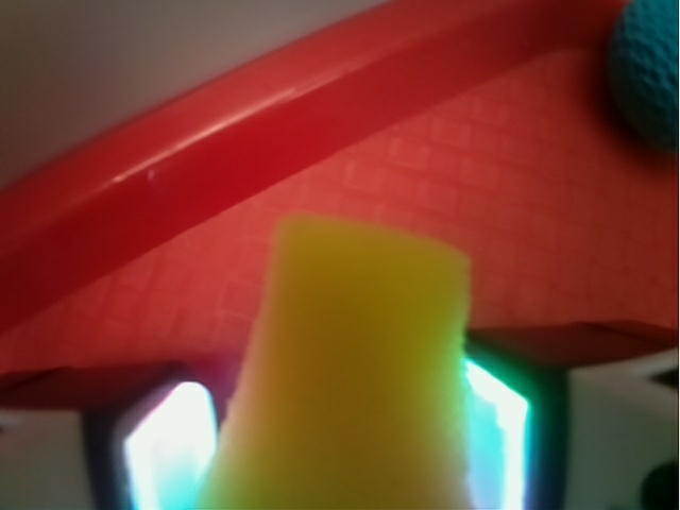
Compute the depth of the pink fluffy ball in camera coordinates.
No pink fluffy ball in view, so I can't say.

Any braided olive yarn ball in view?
Nope.

